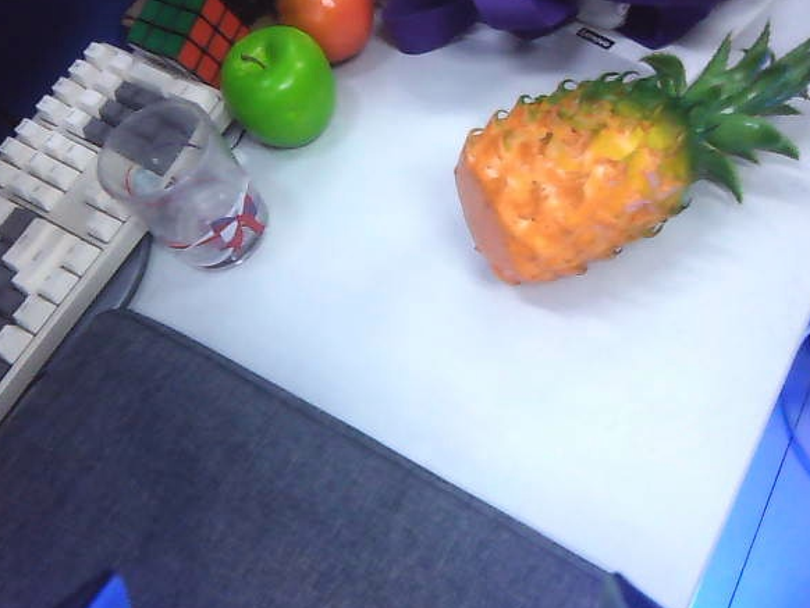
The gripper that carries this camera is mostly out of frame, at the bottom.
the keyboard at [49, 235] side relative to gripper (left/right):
Left
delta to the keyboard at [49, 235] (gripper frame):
252 millimeters left, 78 millimeters down, 349 millimeters forward
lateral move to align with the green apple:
93 millimeters left
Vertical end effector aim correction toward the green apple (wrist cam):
Up
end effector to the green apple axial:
397 millimeters
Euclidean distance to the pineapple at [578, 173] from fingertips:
261 millimeters
